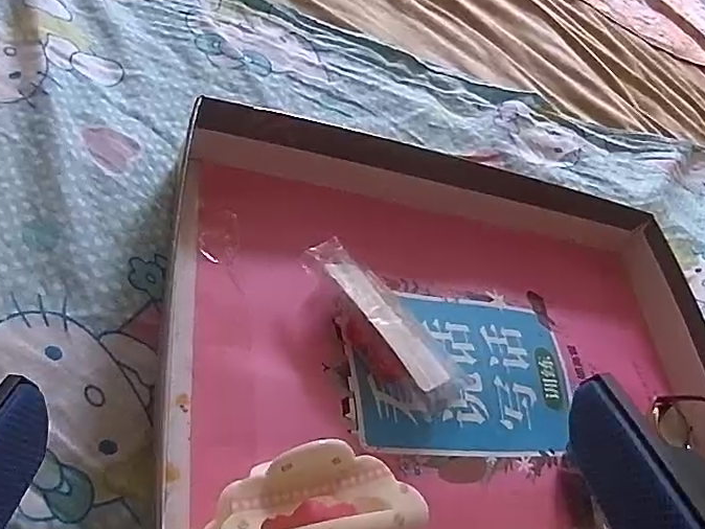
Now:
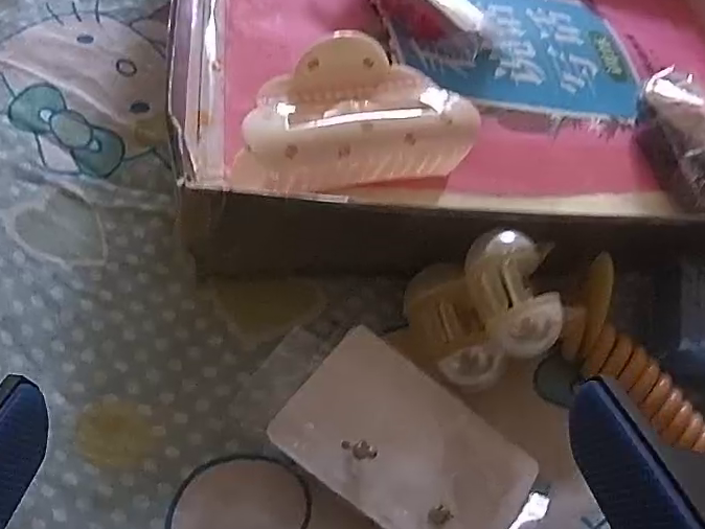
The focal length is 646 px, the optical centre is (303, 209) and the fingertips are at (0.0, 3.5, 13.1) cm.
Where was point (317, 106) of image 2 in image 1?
[286, 506]
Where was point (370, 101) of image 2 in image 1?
[334, 498]
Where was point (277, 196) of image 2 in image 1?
out of view
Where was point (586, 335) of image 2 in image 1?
out of view
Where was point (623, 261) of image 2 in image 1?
out of view
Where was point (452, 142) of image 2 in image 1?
out of view
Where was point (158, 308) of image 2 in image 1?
out of view
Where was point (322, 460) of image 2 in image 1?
out of view
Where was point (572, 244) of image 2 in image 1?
out of view
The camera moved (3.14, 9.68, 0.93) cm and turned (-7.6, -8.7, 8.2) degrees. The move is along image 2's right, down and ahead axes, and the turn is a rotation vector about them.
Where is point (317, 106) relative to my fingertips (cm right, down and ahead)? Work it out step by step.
Match in image 1: (286, 506)
Lens distortion: too large to triangulate
Depth: about 18.8 cm
Right of the camera = (x - centre x) * depth / focal length = (317 - 303) * 18.8 / 646 = 0.4 cm
Down from the camera = (y - centre y) * depth / focal length = (106 - 209) * 18.8 / 646 = -3.0 cm
From the fingertips = (right, down, depth) - fingertips = (0.4, -3.0, 18.8) - (0.0, 3.5, 13.1) = (0.4, -6.5, 5.7) cm
If I closed now, would that point be between the fingertips? no
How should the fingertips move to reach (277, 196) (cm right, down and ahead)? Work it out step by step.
Match in image 1: out of view, so can't triangulate
Depth: about 15.2 cm
Right of the camera = (x - centre x) * depth / focal length = (277 - 303) * 15.2 / 646 = -0.6 cm
Down from the camera = (y - centre y) * depth / focal length = (196 - 209) * 15.2 / 646 = -0.3 cm
From the fingertips = (right, down, depth) - fingertips = (-0.6, -0.3, 15.2) - (0.0, 3.5, 13.1) = (-0.6, -3.8, 2.1) cm
If I closed now, would that point be between the fingertips? no
